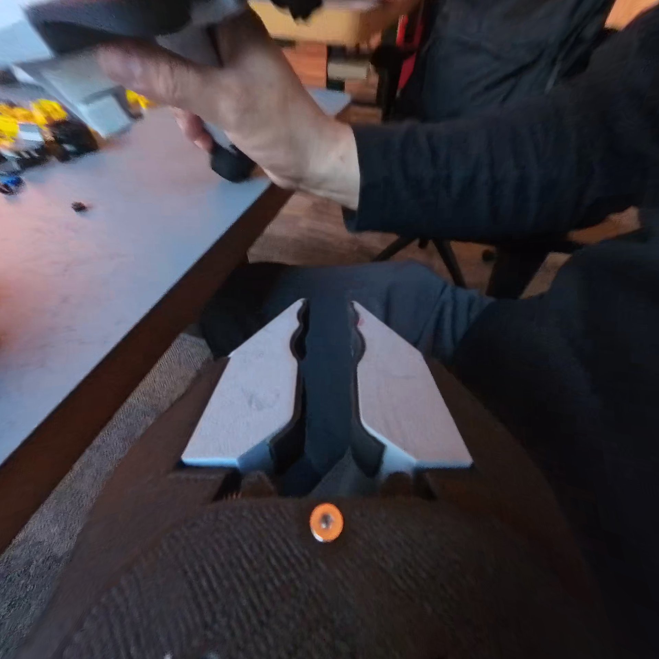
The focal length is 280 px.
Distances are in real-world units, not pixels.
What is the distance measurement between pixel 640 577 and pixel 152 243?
28.1 cm

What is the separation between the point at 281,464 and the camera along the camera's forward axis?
7.3 centimetres

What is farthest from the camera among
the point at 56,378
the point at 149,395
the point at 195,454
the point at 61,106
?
the point at 149,395

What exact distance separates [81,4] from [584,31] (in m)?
0.873

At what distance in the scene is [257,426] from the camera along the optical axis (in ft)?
0.234

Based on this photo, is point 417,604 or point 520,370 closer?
point 417,604

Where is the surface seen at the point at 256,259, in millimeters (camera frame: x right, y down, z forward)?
(-313, -298, 1187)

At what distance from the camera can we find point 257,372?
0.288 feet

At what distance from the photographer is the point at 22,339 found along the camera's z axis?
136 millimetres

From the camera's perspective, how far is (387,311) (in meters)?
0.275

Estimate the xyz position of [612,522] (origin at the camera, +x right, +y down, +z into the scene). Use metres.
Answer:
(0.111, 0.075, 0.108)

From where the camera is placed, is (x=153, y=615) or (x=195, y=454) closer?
(x=153, y=615)

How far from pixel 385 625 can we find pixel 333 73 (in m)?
0.602

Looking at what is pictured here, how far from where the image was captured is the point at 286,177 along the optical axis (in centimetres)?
21.6

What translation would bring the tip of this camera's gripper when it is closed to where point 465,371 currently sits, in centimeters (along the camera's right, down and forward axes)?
(10.1, 4.6, 5.3)

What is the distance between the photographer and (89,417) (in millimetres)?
131

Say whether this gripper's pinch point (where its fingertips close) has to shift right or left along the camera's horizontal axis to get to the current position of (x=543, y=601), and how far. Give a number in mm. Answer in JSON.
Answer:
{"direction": "right", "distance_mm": 32}

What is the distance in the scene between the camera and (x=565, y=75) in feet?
1.911

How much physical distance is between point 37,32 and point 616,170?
33.8 centimetres

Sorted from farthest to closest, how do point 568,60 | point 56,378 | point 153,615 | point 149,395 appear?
point 149,395 > point 568,60 > point 56,378 > point 153,615

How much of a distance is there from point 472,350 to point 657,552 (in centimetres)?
13.4

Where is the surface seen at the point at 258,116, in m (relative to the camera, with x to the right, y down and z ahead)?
(-0.045, -0.134, 0.173)

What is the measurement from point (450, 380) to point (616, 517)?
0.098 m

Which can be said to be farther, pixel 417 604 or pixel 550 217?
pixel 550 217

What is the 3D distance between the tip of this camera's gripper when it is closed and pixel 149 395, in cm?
87.9

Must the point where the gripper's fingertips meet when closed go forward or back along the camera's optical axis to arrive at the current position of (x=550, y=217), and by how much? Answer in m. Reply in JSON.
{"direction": "forward", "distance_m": 0.079}

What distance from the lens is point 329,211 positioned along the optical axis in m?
1.414
